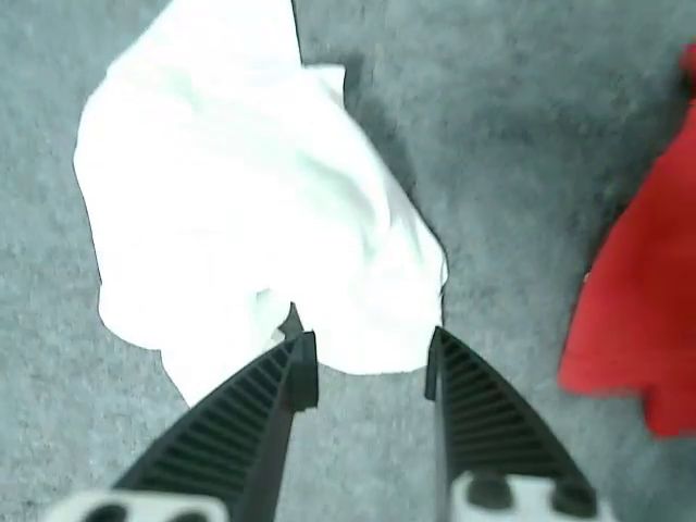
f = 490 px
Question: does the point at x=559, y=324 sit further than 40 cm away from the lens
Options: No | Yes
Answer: No

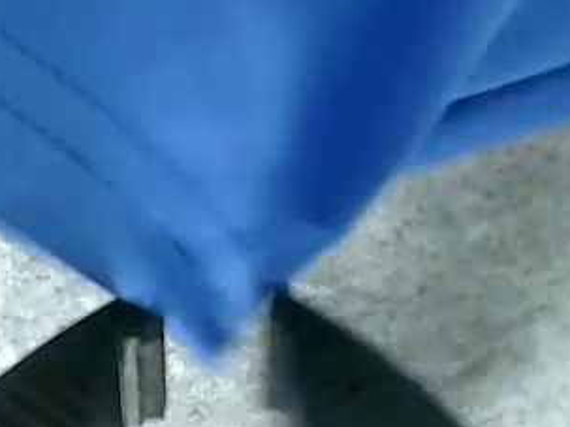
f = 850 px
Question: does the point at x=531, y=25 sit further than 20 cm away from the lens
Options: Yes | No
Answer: No

